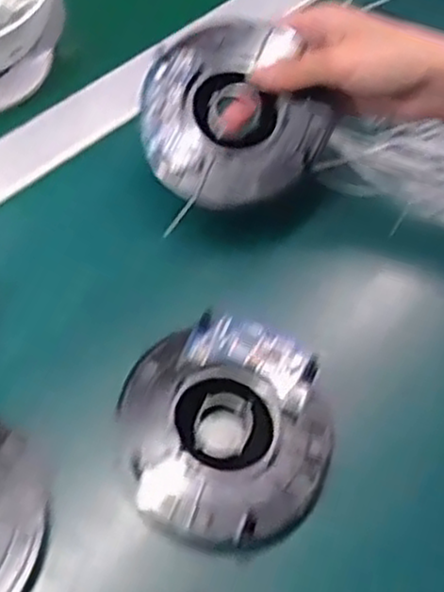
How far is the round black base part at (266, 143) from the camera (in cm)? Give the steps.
Opposite edges: (138, 115), (335, 115)
Real span ~ 10.8 cm
Span in pixels = 335 - 138 = 197 px
Focal length ~ 750 px
Distance from the camera = focal length * real span / span in pixels = 750 * 10.8 / 197 = 41.1 cm
